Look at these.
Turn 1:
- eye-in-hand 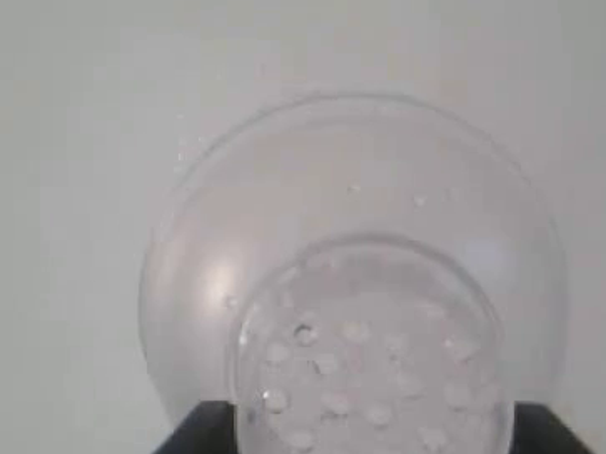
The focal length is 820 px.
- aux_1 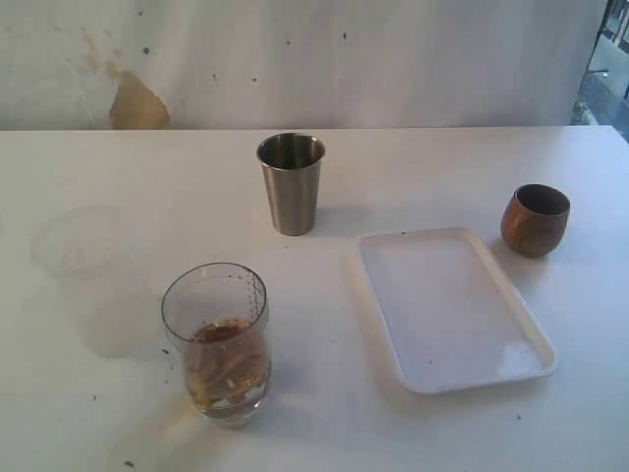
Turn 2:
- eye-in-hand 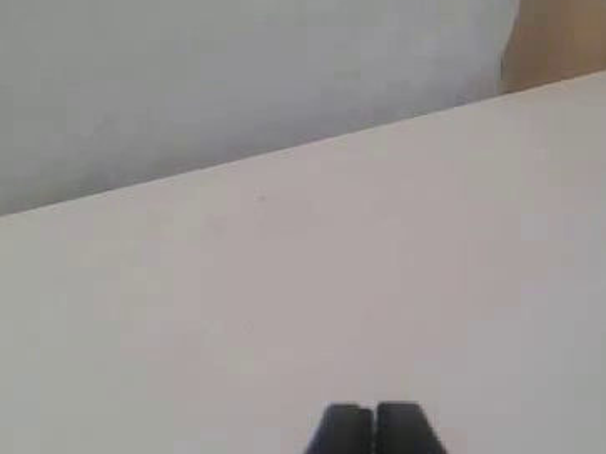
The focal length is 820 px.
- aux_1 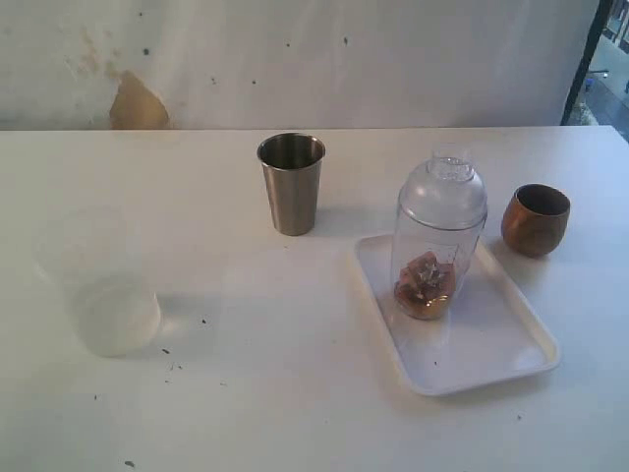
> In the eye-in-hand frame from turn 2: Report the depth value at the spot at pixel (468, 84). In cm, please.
approx. 68.7 cm
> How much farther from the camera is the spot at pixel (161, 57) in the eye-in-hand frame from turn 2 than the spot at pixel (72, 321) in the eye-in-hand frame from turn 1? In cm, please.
36.1 cm
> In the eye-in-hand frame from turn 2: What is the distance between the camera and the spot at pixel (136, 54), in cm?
approx. 69.2 cm
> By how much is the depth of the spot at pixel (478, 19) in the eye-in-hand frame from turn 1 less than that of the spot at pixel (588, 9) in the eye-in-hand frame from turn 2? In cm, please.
31.9 cm
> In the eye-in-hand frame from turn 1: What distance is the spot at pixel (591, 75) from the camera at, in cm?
approx. 31.6 cm
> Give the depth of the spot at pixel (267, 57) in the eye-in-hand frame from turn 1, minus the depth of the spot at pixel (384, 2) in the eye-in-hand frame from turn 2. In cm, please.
-32.0 cm
